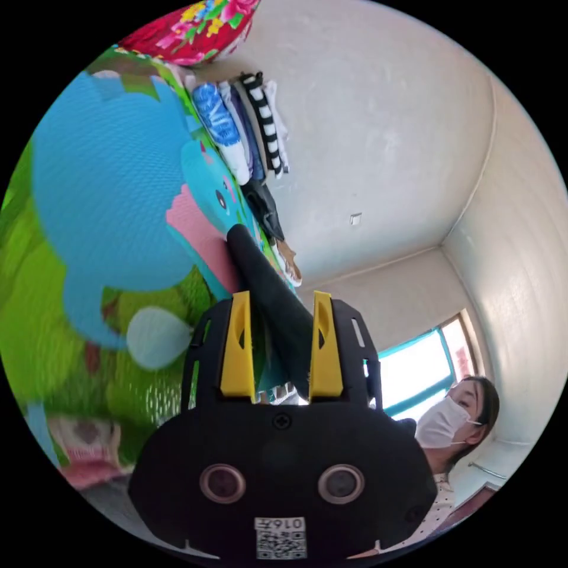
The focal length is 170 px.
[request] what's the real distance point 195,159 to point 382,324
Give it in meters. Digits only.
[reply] 2.44
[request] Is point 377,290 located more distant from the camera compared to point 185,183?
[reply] Yes.
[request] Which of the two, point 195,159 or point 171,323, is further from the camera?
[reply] point 195,159
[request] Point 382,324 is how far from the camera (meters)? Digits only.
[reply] 2.02
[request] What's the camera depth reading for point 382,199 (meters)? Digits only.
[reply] 1.17
